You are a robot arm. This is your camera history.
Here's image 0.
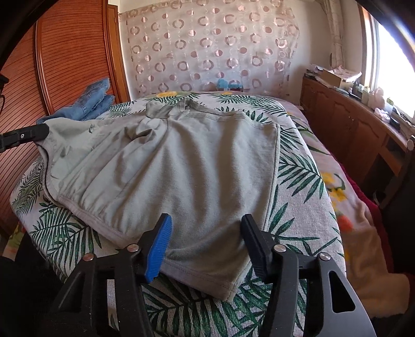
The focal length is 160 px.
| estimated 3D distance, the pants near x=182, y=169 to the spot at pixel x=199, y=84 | 229.5cm |
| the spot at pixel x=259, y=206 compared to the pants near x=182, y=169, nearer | the spot at pixel x=259, y=206 |
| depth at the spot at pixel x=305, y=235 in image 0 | 10.6cm |
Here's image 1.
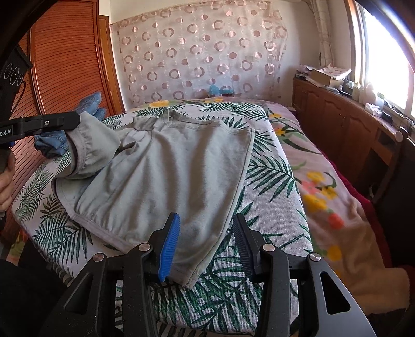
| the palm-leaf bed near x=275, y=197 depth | 14.8cm |
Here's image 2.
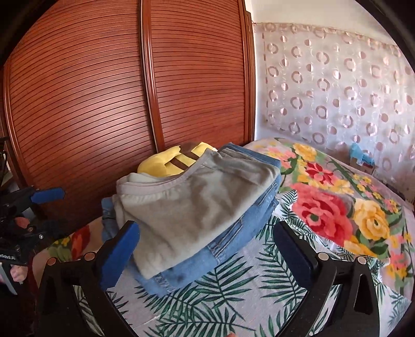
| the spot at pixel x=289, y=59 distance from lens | 142.7cm |
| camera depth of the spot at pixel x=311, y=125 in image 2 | 166.1cm |
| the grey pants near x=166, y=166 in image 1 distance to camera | 19.4cm |
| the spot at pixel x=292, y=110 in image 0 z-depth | 116.9cm |
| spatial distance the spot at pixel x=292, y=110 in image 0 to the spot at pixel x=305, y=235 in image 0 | 138.0cm |
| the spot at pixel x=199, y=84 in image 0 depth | 206.0cm |
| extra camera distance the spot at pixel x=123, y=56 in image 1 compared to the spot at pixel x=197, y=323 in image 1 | 171.0cm |
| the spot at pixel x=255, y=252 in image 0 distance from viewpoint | 8.4cm |
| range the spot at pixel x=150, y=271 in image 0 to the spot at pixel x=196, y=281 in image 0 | 3.6cm |
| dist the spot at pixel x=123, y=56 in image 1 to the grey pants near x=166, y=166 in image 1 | 263.1cm |
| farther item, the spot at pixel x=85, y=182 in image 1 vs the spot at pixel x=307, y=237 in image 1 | the spot at pixel x=85, y=182 in image 1 |
